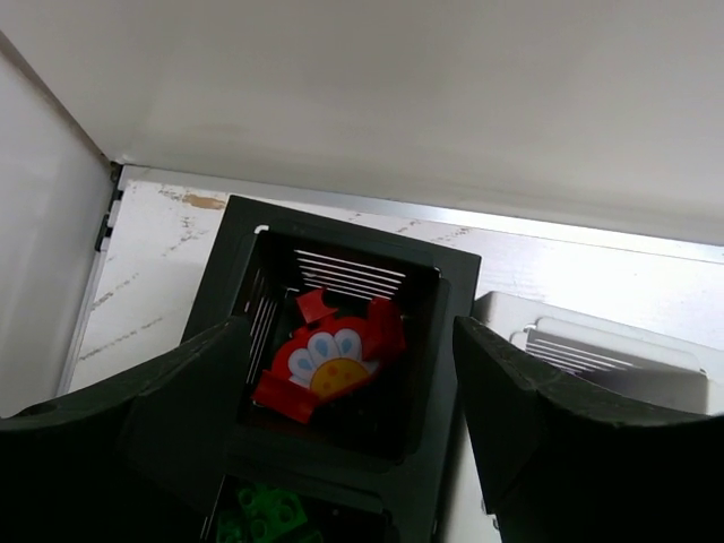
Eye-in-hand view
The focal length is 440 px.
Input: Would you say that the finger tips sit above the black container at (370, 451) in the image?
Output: Yes.
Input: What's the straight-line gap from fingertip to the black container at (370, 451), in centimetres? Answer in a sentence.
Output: Measured at the fingertips, my distance to the black container at (370, 451) is 5.4 cm.
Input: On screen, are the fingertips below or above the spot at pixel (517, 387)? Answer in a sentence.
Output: In the image, the fingertips are above the spot at pixel (517, 387).
